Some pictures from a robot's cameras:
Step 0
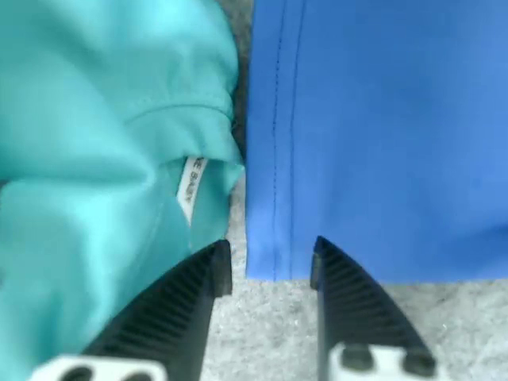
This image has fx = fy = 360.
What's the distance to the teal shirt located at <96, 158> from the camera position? approximately 8.8 cm
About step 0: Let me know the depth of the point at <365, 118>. approximately 15.0 cm
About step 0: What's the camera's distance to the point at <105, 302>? approximately 8.2 cm
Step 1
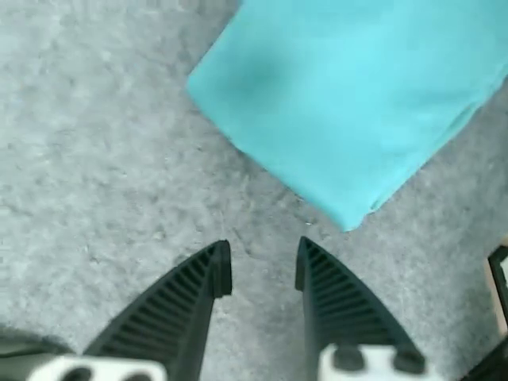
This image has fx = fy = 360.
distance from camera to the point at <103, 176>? approximately 27.5 cm
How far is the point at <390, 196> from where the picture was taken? approximately 25.7 cm
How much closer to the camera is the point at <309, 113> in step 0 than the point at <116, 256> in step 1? 13.2 cm
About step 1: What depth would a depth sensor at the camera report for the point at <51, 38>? approximately 26.8 cm
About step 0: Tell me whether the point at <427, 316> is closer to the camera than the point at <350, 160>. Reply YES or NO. NO
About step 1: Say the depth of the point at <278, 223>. approximately 26.7 cm
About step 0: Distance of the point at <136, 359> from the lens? approximately 7.9 cm
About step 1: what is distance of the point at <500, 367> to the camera approximately 26.0 cm
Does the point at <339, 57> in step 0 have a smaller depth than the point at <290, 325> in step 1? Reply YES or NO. YES
